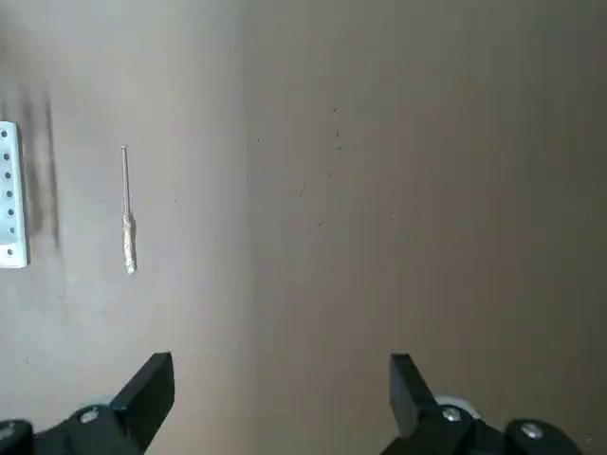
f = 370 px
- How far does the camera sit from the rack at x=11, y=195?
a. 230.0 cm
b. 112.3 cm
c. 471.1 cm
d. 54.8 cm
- d. 54.8 cm
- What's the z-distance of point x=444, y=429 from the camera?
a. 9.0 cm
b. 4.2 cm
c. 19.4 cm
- a. 9.0 cm
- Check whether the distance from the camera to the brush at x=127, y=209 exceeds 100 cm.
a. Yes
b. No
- b. No
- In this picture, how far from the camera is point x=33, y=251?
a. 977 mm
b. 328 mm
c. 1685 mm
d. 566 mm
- d. 566 mm
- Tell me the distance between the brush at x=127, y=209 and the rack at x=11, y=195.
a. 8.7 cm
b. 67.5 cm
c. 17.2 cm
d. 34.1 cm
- c. 17.2 cm
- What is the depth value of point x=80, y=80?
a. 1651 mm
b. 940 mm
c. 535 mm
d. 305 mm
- c. 535 mm
